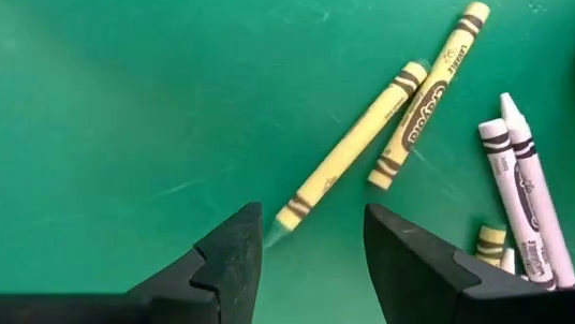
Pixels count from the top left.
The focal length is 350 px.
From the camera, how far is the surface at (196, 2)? About 13.0cm
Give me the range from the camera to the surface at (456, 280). About 6.3cm
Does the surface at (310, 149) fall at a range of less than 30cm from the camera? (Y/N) Y
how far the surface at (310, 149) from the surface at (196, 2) About 7.0cm
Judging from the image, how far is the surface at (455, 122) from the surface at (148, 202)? About 12.3cm
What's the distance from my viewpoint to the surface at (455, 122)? About 13.6cm
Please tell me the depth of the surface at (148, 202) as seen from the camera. About 13.4cm
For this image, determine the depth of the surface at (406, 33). About 13.3cm
